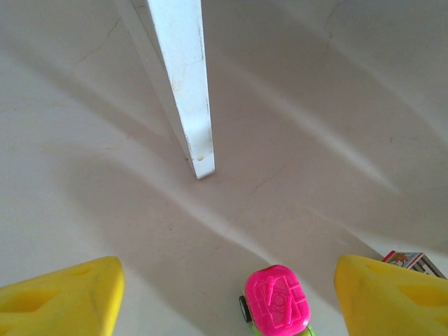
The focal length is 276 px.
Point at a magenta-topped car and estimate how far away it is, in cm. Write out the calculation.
Position in the image: (277, 302)
Opposite edges: (249, 312), (304, 293)
Size in the image = √((304 − 249)² + (312 − 293)²) = 58 px
Real size ≈ 2.6 cm
Distance from the camera = focal length × real size ÷ size in the image = 276 × 2.6 ÷ 58 = 12.4 cm
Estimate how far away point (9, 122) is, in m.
0.18
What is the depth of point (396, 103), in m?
0.19
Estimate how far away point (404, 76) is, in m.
0.20
